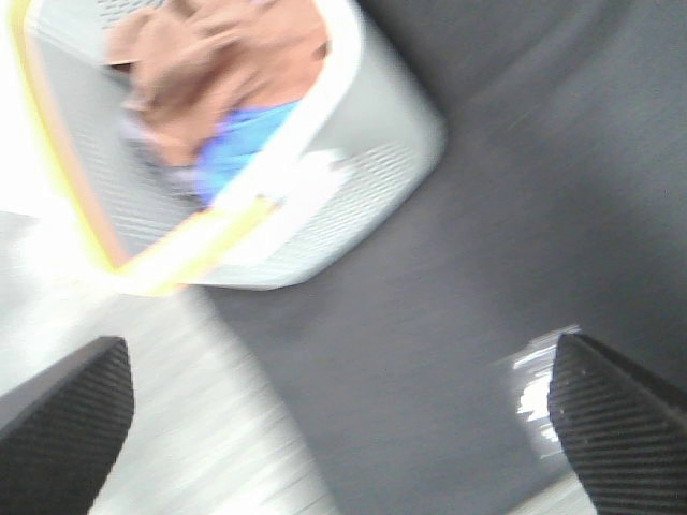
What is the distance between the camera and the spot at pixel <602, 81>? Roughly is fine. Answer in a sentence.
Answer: It's 16 in away.
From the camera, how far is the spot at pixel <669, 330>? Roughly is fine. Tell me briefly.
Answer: About 15 in.
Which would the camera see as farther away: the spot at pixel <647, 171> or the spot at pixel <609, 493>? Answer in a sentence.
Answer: The spot at pixel <647, 171> is farther.
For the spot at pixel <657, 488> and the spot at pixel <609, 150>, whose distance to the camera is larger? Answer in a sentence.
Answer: The spot at pixel <609, 150> is further.
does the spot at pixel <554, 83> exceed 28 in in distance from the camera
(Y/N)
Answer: N
